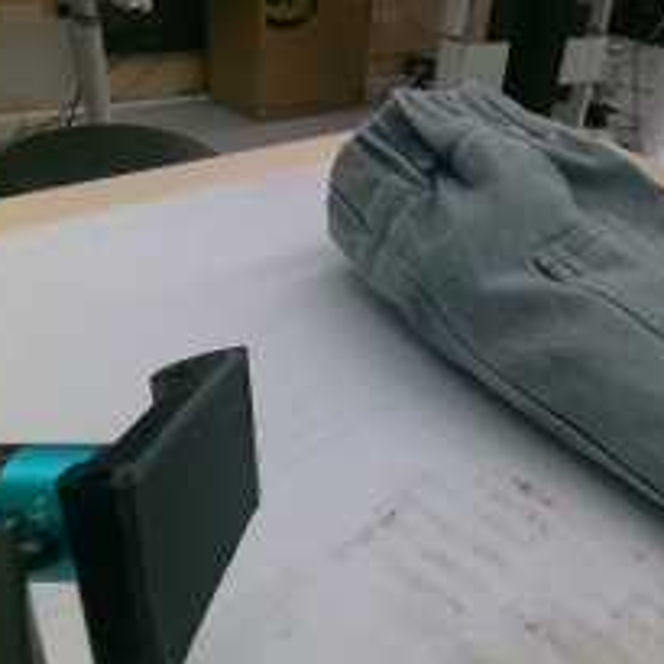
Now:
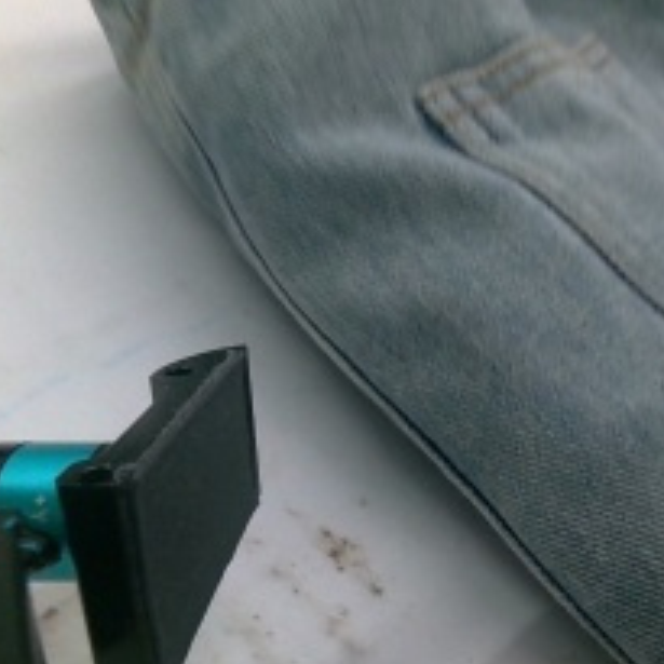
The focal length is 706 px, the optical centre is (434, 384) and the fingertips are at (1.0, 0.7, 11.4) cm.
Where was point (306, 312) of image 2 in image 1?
[492, 366]
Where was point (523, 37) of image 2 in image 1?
[580, 223]
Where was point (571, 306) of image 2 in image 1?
[631, 345]
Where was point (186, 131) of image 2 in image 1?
[413, 286]
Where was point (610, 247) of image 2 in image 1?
[646, 318]
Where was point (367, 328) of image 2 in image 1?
[528, 368]
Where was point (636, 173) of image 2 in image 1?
[653, 284]
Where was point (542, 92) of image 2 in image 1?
[596, 249]
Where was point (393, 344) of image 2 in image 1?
[542, 374]
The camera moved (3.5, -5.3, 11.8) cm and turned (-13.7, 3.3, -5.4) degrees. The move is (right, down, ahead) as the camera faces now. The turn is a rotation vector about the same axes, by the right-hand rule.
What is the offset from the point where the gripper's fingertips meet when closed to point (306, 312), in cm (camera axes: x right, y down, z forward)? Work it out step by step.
Match in image 1: (492, 366)
Lens distortion: small
Corrected for the turn = (492, 366) rotated by (13.7, -3.3, 5.4) degrees = (462, 197)
Shift in x = 462 − 306 = 156 px
Pixels from centre = 462 − 434 = 28 px
Depth = (focal length × move right − pixels from centre × move ahead) ÷ shift = (706 × 3.5 − 28 × 11.8) ÷ 156 = (2471 − 330.4) ÷ 156 = 2140.6 ÷ 156 = 13.7 cm
Right of the camera = (x − centre x) × depth ÷ focal length = (306 − 434) × 13.7 ÷ 706 = -2.5 cm
Down from the camera = (y − centre y) × depth ÷ focal length = (312 − 384) × 13.7 ÷ 706 = -1.4 cm
From the fingertips = (right, down, depth) − fingertips = (-2.5, -1.4, 13.7) − (1.0, 0.7, 11.4) = (-3.5, -2.1, 2.3) cm
If I closed now, would that point be between the fingertips? no
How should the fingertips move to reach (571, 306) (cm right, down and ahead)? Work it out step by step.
Match in image 1: (631, 345)
Lens distortion: small
Corrected for the turn = (631, 345) rotated by (13.7, -3.3, 5.4) degrees = (606, 190)
Shift in y = 190 − 306 = -116 px
Pixels from centre = 190 − 384 = -194 px
Depth = (focal length × move down − pixels from centre × move ahead) ÷ shift = (706 × (-5.3) − (-194) × 11.8) ÷ (-116) = (-3741.8 − (-2289.2)) ÷ (-116) = -1452.6 ÷ (-116) = 12.5 cm
Right of the camera = (x − centre x) × depth ÷ focal length = (571 − 434) × 12.5 ÷ 706 = 2.4 cm
Down from the camera = (y − centre y) × depth ÷ focal length = (306 − 384) × 12.5 ÷ 706 = -1.4 cm
From the fingertips = (right, down, depth) − fingertips = (2.4, -1.4, 12.5) − (1.0, 0.7, 11.4) = (1.4, -2.1, 1.1) cm
If I closed now, would that point be between the fingertips? no
